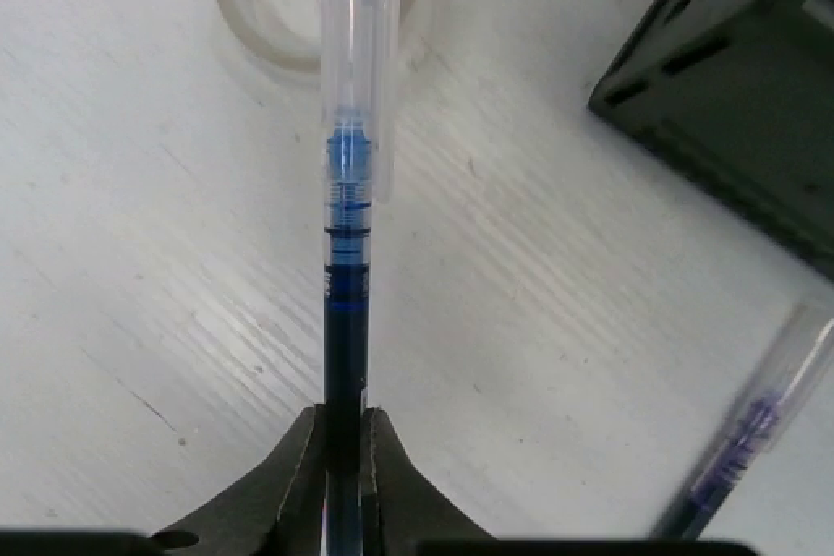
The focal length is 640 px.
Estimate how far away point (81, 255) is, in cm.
18.8
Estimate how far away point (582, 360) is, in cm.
18.8
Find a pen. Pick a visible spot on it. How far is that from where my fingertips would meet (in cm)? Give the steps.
Where the fingertips would meet: at (346, 424), depth ≈ 14.9 cm
Pen: at (805, 347), depth ≈ 18.4 cm
Ahead = object depth − fingertip depth = 18.4 − 14.9 = 3.5 cm
Right of the fingertips ≈ 13.3 cm
Down from the fingertips ≈ -1.8 cm
Straight-line distance = √(ahead² + right² + down²) = √(3.5² + 13.3² + (-1.8)²) = 13.9 cm
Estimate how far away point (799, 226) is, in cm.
15.5
